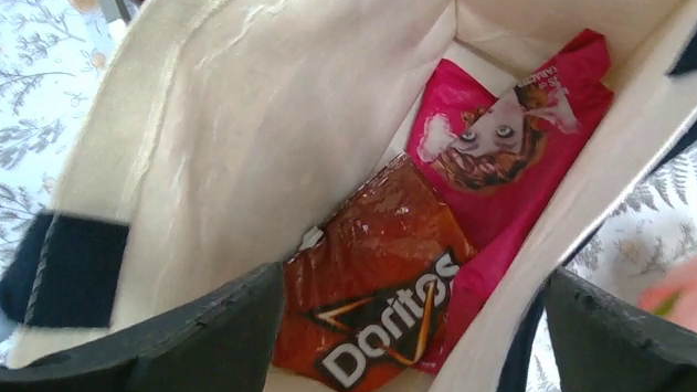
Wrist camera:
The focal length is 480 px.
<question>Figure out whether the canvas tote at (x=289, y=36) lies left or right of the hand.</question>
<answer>For the canvas tote at (x=289, y=36), it's left.</answer>
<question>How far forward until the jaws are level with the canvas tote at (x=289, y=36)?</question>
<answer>12.2 centimeters more.</answer>
